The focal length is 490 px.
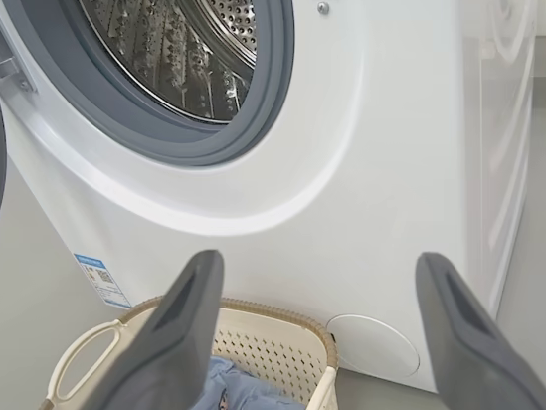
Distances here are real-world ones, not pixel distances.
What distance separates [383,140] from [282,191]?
0.138m

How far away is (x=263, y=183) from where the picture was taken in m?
0.493

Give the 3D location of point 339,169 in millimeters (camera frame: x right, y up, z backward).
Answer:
(56, 30, -411)

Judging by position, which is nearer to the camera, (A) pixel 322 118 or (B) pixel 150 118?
(A) pixel 322 118

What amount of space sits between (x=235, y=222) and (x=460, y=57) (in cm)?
30.2

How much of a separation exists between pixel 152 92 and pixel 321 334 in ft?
1.190

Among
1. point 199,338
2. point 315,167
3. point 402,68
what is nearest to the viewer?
point 199,338

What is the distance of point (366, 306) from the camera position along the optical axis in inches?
19.59

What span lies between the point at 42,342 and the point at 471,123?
764 mm

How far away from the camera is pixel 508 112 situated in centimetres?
50.7

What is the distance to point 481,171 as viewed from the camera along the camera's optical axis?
39.7 centimetres

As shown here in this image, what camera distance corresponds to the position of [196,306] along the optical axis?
0.295 ft

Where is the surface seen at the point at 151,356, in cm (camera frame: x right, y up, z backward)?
(-2.0, -2.5, -8.0)

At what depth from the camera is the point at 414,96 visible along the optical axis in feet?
1.116

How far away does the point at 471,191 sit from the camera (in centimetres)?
37.7

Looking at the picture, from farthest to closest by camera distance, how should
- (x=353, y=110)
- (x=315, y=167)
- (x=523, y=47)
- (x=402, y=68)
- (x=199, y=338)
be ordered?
(x=523, y=47) → (x=315, y=167) → (x=353, y=110) → (x=402, y=68) → (x=199, y=338)

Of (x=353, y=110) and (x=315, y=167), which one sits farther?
(x=315, y=167)

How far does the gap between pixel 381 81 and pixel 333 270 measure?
20.9 cm

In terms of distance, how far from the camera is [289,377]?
0.582 metres

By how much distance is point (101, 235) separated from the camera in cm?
68.1

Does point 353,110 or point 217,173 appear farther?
point 217,173

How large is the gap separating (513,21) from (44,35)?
0.488 m

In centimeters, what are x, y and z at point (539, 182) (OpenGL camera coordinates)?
(47.6, 4.0, -84.1)
